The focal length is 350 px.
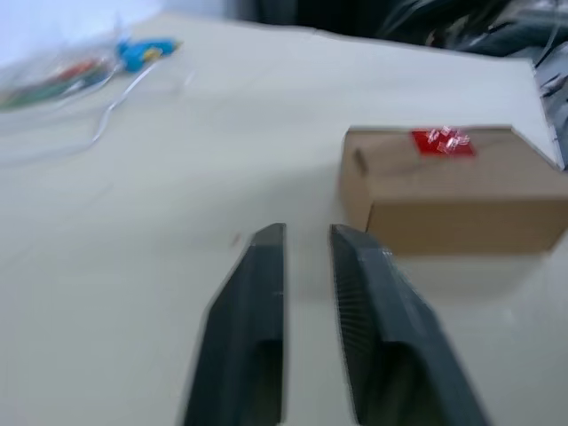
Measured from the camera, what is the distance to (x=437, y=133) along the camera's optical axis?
0.286 meters

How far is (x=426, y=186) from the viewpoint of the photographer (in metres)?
0.238

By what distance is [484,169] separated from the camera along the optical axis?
0.831 ft

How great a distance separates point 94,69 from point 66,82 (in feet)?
0.192

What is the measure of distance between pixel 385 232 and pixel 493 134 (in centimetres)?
14.3

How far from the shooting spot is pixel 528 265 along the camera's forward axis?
27.1 cm

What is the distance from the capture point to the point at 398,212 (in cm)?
23.1

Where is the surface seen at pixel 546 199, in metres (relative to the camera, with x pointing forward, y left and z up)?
(0.230, -0.175, 0.010)

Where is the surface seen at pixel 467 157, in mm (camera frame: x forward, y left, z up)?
(263, -140, 44)

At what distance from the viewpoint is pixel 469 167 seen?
0.833ft

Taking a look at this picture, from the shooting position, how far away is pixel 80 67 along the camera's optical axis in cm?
57.6

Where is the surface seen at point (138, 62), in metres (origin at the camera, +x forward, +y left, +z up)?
(0.547, 0.227, 0.241)

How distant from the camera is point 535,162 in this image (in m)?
0.260

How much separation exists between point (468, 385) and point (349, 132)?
0.848 feet

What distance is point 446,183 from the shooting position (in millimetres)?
240
